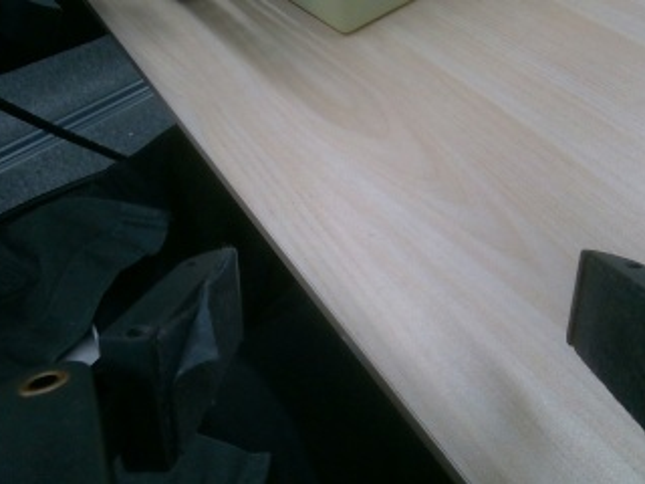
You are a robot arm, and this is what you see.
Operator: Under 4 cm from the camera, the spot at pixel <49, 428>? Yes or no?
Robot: no
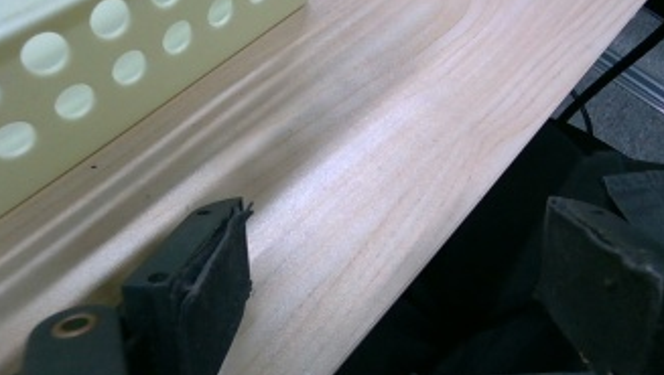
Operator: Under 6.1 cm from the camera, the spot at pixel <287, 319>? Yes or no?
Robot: no
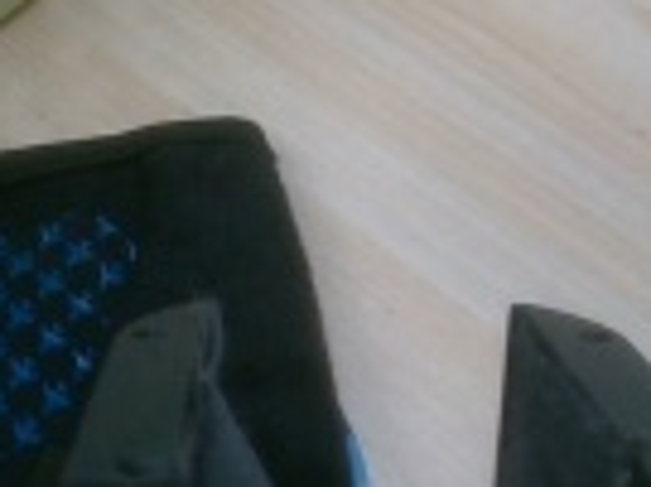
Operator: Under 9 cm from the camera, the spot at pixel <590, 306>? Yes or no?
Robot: no
